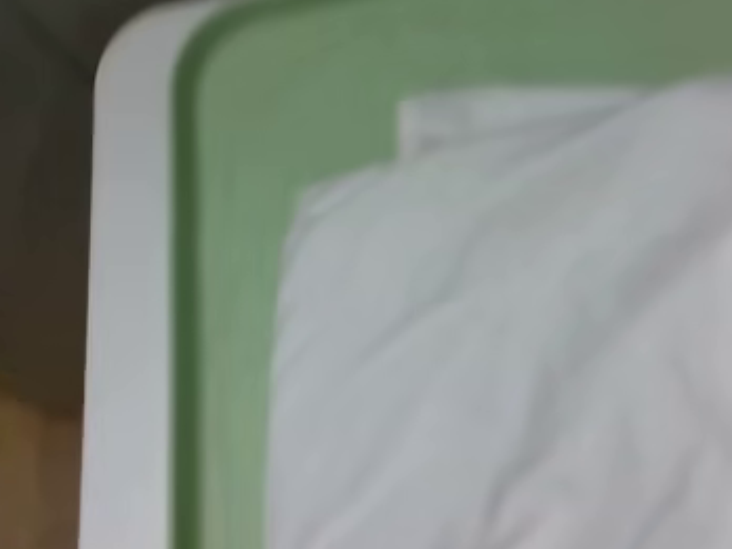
**How far is the shirt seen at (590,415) in front of your fingers, counting only the direction they point? In inches, please.**
Approximately 9.2 inches

**Would the tray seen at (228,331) remain out ahead of the end effector after it moves 22 inches forward?**
No

